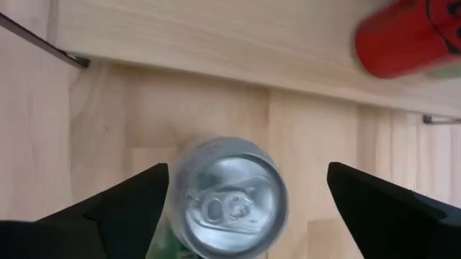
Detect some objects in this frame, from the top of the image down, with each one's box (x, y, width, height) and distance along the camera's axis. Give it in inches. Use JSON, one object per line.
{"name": "red can", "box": [355, 0, 106, 78], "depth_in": 6.6}
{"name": "wooden shelf", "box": [53, 0, 408, 117], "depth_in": 8.1}
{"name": "silver soda can", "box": [167, 137, 121, 122], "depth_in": 4.1}

